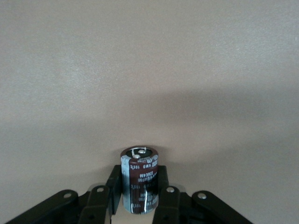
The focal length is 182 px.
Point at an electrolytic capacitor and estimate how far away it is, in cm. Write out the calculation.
Location: (140, 179)
Edge pixels: (139, 146), (140, 213)
Size in the image = sqrt((140 - 139)^2 + (213 - 146)^2) = 67 px
Real size ≈ 5.3 cm
Depth = focal length * real size / size in the image = 182 * 5.3 / 67 = 14.4 cm
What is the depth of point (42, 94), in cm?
15.9
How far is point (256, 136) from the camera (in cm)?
16.4
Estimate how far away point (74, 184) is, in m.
0.170
